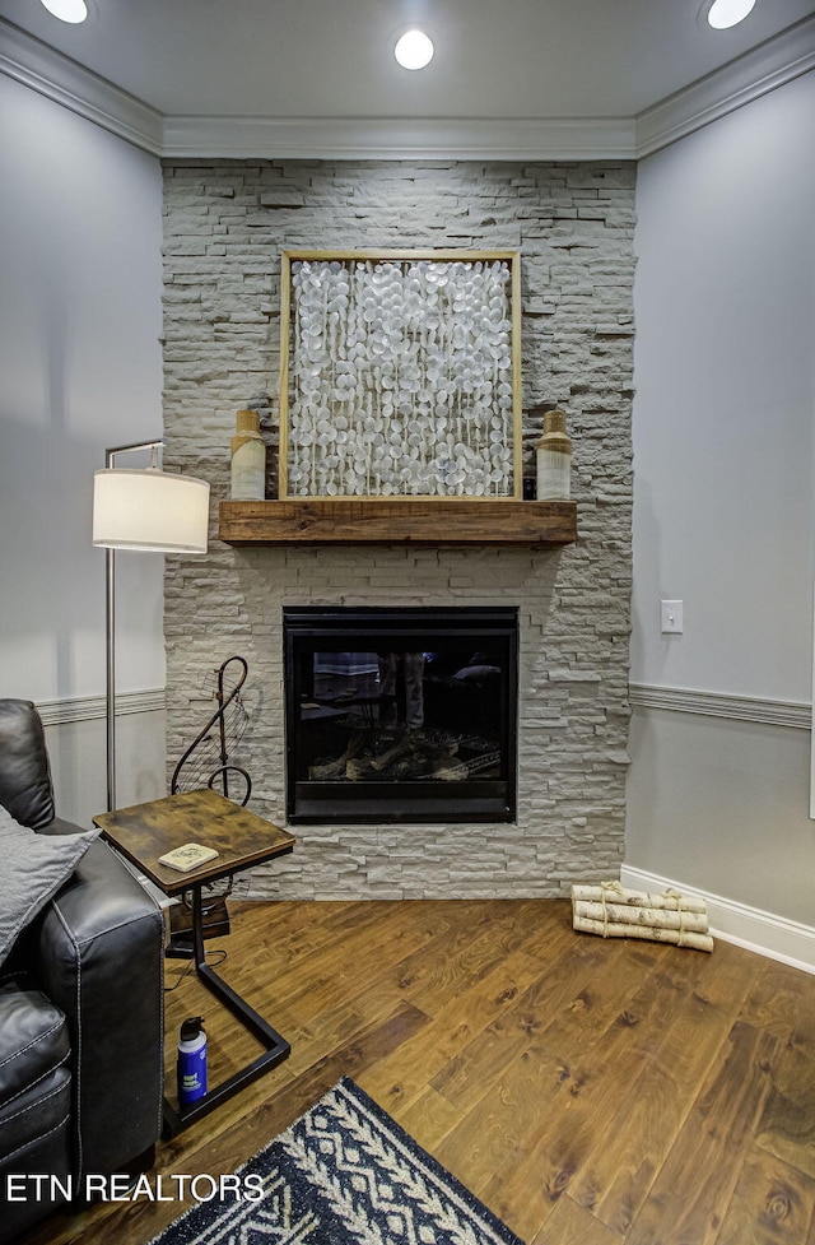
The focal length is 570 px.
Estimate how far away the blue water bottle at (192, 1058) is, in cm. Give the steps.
Edge pixels: (192, 1017), (192, 1107)
True span ~ 21.5 cm
Span in pixels = 1107 - 1017 = 90 px
Distance = focal length * true span / span in pixels = 570 * 21.5 / 90 = 136.2 cm
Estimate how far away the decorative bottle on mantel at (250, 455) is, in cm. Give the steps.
Edge pixels: (249, 409), (247, 501)
True span ~ 34.7 cm
Span in pixels = sqrt((249 - 247)**2 + (501 - 409)**2) = 92 px
Distance = focal length * true span / span in pixels = 570 * 34.7 / 92 = 215.0 cm
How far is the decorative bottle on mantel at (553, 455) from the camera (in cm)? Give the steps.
Edge pixels: (553, 410), (553, 501)
True span ~ 34.3 cm
Span in pixels = 501 - 410 = 91 px
Distance = focal length * true span / span in pixels = 570 * 34.3 / 91 = 214.8 cm
